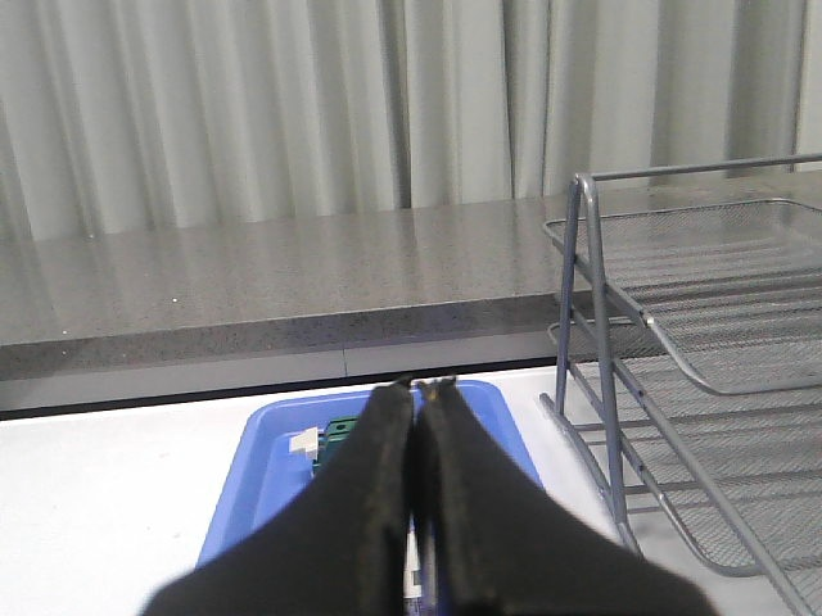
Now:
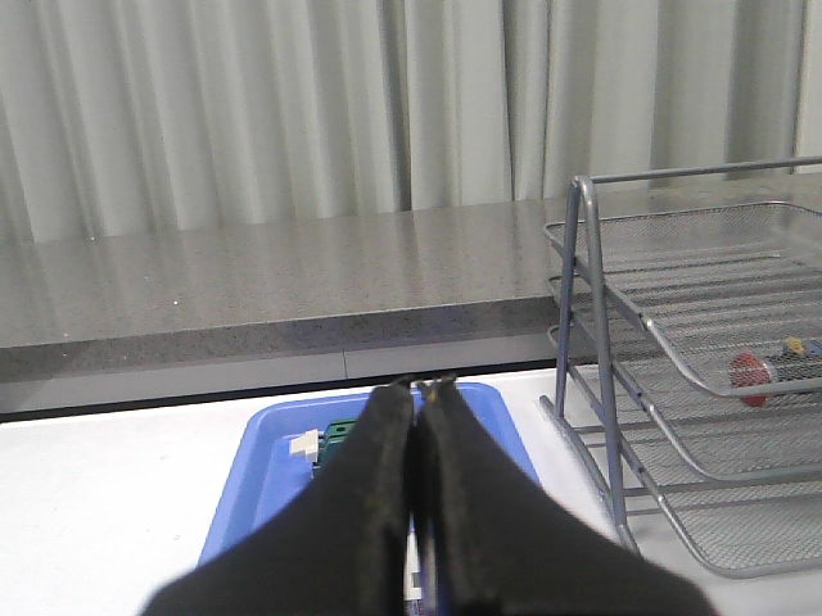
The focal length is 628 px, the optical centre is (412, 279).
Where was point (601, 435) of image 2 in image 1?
[601, 433]
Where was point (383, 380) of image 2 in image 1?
[383, 378]
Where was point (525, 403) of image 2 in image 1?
[526, 401]
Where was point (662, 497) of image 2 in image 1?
[662, 495]
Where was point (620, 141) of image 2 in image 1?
[621, 139]
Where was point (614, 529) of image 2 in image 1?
[614, 527]
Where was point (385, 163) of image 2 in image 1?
[385, 161]
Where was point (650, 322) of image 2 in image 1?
[651, 320]
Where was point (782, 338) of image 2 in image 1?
[784, 335]
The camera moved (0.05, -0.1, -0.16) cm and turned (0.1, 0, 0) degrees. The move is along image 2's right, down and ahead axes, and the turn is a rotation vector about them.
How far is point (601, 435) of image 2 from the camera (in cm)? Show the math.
In image 1: (601, 433)
Lens distortion: small
With the camera's turn undone = (601, 433) rotated by (-0.1, 0, 0) degrees = (601, 434)
Parallax in y = 434 - 435 = -1 px, too small to triangulate
Depth by eye: about 60.1 cm
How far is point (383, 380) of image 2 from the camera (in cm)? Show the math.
In image 1: (383, 378)
Lens distortion: small
With the camera's turn undone = (383, 378) rotated by (-0.1, 0, 0) degrees = (383, 379)
Parallax in y = 379 - 380 = -1 px, too small to triangulate
Depth by eye: about 77.5 cm
